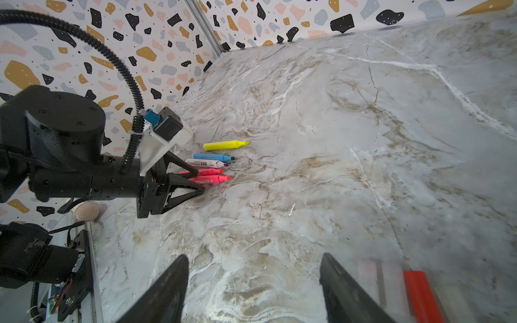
Q: Fingertips to the red-orange cap, what's the distance? A rough figure will do. Tell me briefly.
A: Something like 15 centimeters.
